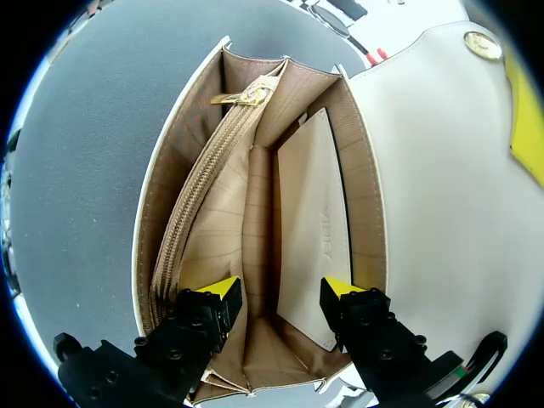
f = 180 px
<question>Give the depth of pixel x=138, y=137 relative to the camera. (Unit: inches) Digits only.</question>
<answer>4.6</answer>
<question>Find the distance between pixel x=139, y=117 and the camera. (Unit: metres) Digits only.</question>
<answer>0.116</answer>
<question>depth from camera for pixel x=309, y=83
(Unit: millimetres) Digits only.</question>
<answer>103</answer>
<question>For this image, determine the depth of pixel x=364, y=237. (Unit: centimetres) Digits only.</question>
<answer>9.8</answer>
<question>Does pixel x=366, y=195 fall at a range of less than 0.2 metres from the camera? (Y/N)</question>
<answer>Y</answer>
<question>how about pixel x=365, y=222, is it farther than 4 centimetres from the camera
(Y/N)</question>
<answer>Y</answer>
